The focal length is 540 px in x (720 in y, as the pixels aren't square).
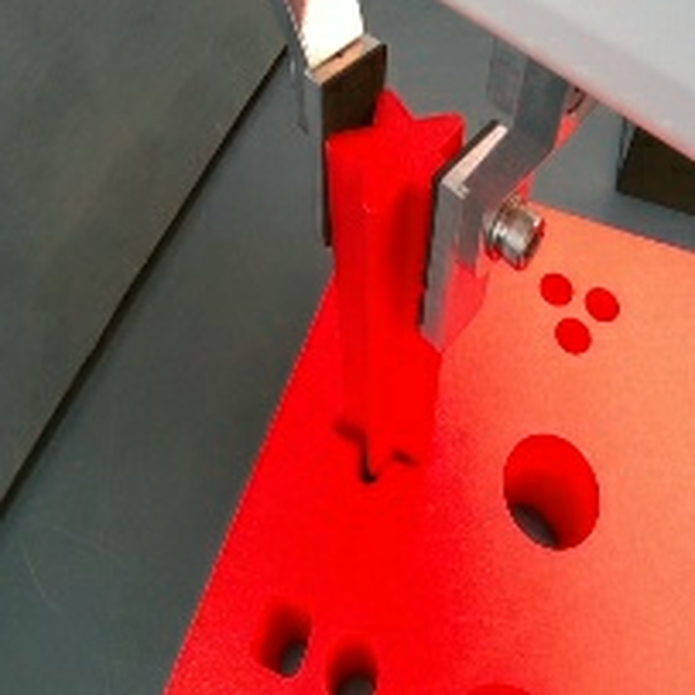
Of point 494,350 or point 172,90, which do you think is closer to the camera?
point 494,350

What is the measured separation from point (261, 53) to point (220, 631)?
313mm

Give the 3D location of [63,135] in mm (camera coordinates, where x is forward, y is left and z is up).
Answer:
(289, 151, 85)

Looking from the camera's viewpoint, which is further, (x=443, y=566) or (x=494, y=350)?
(x=494, y=350)

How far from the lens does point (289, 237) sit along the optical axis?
1.062 feet

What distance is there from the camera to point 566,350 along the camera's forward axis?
0.767 ft

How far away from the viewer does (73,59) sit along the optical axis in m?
0.297

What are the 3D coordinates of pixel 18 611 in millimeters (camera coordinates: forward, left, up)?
(232, 143, -86)

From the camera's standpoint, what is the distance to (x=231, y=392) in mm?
277

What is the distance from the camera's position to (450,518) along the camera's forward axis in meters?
0.191

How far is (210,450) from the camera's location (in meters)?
0.263

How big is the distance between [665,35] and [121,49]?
1.056 feet

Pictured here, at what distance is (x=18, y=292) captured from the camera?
0.868ft

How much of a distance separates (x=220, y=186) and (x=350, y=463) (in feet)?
0.649

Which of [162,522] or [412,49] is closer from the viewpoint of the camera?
[162,522]

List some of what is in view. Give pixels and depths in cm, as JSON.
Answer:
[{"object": "peg", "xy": [371, 306], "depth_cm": 13.7}]

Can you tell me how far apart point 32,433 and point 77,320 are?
1.90 inches

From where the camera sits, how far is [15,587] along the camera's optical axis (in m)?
0.237
